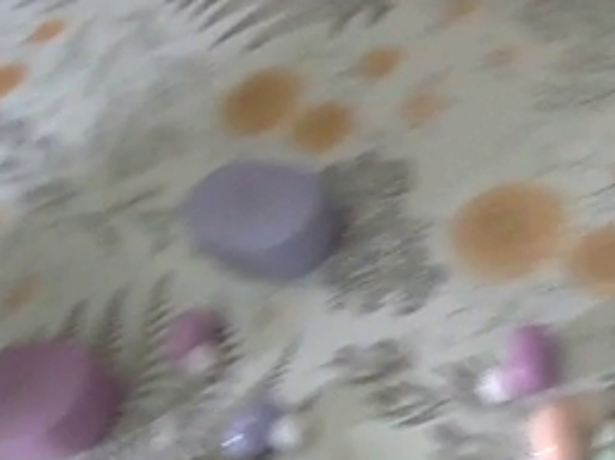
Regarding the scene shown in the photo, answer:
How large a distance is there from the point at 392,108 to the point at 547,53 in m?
0.068

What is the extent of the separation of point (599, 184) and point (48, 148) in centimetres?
27.4

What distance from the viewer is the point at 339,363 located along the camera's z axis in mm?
322

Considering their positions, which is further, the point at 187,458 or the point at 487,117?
the point at 487,117

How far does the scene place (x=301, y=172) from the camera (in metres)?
0.351

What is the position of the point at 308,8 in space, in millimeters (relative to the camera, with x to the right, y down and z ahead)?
(2, -107, 454)

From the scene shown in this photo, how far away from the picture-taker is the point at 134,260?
1.307ft

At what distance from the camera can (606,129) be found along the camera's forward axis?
1.088 ft

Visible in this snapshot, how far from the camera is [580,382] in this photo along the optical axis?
278 millimetres

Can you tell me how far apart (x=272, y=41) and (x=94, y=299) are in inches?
5.79

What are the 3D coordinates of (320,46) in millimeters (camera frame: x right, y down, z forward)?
(7, -84, 432)

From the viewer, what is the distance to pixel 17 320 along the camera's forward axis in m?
0.407

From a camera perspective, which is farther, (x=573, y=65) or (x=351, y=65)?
(x=351, y=65)

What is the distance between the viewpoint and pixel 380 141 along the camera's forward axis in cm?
37.9

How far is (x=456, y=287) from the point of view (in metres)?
0.320

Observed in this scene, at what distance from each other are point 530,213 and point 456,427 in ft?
0.274

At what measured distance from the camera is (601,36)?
1.181 feet

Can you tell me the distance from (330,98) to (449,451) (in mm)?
179

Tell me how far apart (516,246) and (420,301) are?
0.126 ft

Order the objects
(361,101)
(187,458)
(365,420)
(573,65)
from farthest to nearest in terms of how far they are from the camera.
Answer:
(361,101), (573,65), (187,458), (365,420)

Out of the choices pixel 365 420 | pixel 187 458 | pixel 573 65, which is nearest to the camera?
pixel 365 420

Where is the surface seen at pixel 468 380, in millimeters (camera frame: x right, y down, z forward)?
(52, 48, 297)
